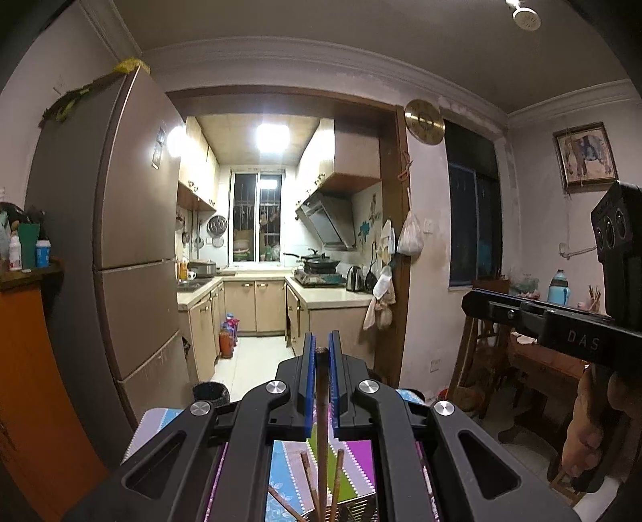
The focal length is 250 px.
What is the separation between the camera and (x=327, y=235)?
2.639 metres

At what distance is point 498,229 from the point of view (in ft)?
5.945

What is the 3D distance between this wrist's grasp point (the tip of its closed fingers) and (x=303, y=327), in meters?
1.725

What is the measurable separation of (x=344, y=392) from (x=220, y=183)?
360.8cm

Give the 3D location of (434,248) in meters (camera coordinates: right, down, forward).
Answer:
(0.751, -0.164, 1.493)

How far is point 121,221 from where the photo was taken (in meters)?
0.581

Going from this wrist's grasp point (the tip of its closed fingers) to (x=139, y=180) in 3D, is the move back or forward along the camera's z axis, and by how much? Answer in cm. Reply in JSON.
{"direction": "forward", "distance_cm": 52.1}

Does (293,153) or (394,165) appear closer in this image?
(394,165)

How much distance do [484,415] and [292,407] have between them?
1.944 meters

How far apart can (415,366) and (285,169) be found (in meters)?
3.049

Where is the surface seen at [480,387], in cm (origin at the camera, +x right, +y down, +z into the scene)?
(129.2, 91.8, 153.3)

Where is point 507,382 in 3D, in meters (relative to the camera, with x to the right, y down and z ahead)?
(1.662, 0.958, 1.561)

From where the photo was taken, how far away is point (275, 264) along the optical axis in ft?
11.671

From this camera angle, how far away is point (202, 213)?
307.8cm

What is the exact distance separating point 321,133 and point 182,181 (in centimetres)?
121.4

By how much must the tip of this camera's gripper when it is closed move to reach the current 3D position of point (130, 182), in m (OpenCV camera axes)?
(-0.626, -0.334, 0.466)

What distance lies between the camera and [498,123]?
1551 mm

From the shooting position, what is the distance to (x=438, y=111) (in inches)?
53.58

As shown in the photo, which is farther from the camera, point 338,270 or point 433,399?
point 338,270

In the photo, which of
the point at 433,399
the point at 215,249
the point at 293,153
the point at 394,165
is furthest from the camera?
the point at 215,249

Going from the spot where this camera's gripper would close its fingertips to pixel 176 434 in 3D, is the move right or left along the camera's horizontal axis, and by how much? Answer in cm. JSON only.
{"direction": "left", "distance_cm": 4.3}

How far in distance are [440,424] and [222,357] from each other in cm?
270.0

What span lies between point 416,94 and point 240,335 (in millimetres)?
3181

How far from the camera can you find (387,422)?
0.062m

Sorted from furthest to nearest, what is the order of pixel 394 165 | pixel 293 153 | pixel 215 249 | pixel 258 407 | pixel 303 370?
pixel 215 249, pixel 293 153, pixel 394 165, pixel 303 370, pixel 258 407

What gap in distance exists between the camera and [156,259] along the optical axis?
2.767 ft

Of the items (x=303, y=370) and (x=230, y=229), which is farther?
(x=230, y=229)
